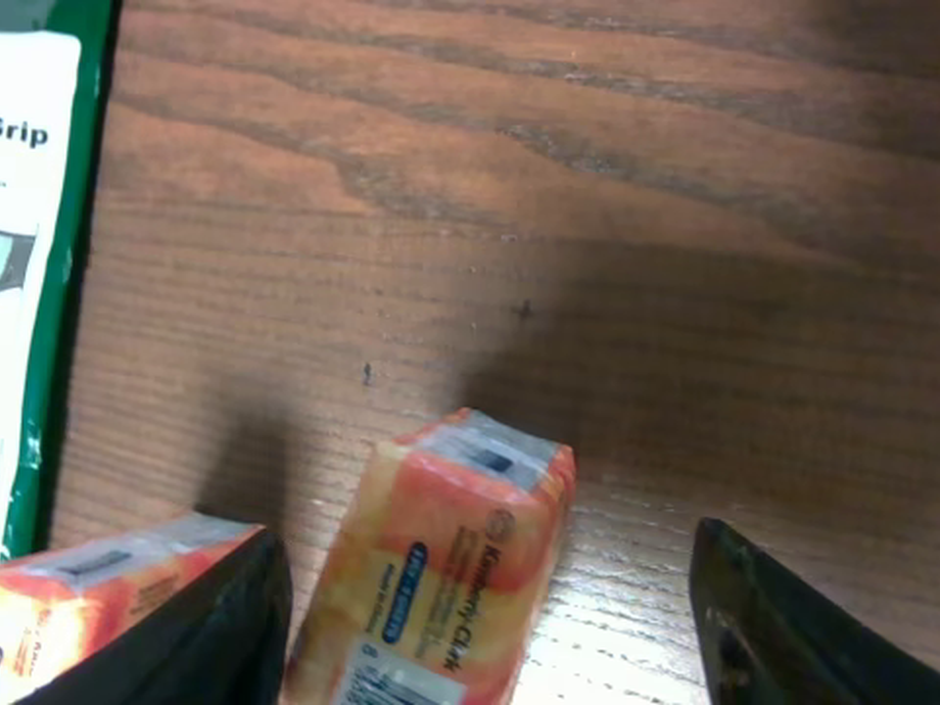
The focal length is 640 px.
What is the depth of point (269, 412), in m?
0.150
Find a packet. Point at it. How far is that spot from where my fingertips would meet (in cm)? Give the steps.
Where the fingertips would meet: at (478, 583), depth: about 9.5 cm
Packet: at (431, 588), depth: about 7.7 cm
Ahead = object depth - fingertip depth = 7.7 - 9.5 = -1.8 cm
Right of the fingertips: about -0.6 cm
Down from the fingertips: about -0.6 cm
Total distance = sqrt(ahead^2 + right^2 + down^2) = sqrt((-1.8)^2 + (-0.6)^2 + (-0.6)^2) = 2.0 cm
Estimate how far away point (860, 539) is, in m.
0.115
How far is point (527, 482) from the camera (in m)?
0.085
